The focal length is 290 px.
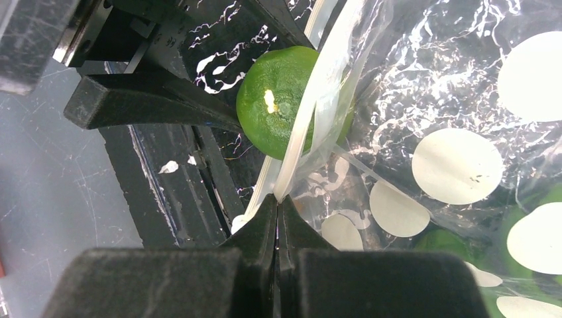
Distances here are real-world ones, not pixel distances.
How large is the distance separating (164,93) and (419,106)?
174 mm

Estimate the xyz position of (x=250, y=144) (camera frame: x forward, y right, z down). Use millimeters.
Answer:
(274, -30, -16)

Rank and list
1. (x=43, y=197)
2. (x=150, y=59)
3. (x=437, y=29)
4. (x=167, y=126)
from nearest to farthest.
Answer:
(x=150, y=59) < (x=437, y=29) < (x=167, y=126) < (x=43, y=197)

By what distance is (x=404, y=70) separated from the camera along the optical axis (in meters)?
0.212

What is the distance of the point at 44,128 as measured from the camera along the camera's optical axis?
0.405 m

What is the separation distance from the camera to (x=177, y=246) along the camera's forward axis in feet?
1.054

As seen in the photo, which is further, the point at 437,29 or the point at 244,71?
the point at 244,71

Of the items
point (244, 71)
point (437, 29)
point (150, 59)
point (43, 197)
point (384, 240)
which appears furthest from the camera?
point (43, 197)

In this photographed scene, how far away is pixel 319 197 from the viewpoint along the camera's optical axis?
0.820 ft

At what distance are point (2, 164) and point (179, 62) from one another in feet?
1.301

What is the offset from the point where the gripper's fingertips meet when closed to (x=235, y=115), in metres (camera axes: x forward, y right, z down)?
(0.048, -0.030, -0.051)

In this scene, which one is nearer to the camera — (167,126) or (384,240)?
(384,240)

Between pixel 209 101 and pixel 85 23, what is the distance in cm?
8.3

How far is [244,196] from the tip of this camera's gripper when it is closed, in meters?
0.139

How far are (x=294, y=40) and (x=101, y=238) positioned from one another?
0.364 meters

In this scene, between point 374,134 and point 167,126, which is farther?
point 167,126

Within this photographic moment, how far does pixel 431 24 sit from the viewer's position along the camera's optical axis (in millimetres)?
203

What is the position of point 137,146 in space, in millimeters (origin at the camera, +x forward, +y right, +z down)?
(333, -168, -18)

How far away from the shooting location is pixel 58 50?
0.111 m

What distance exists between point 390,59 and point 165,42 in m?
0.158

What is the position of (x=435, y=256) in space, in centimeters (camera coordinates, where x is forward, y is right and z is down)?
(3.4, 1.8, 1.1)

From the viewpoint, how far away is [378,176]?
0.229m

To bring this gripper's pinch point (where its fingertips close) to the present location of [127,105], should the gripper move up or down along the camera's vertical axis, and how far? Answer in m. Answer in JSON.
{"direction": "up", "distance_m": 0.044}

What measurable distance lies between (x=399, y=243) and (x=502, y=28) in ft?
0.542

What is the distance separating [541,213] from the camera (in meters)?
0.180

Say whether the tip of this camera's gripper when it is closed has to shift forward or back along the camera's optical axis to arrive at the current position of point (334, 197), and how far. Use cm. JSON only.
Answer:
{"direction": "forward", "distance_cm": 9.6}

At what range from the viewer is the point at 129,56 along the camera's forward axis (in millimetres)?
153
